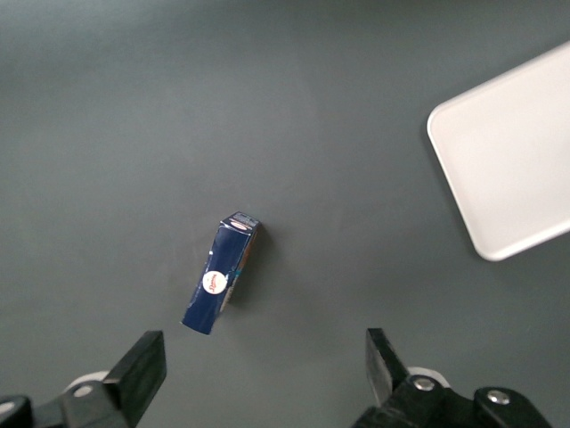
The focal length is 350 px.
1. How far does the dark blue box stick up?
12.6 centimeters.
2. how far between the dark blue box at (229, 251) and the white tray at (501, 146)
45.1 centimeters.
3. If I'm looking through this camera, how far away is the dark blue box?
45.5 centimeters.
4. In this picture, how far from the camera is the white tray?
54.0 centimeters.
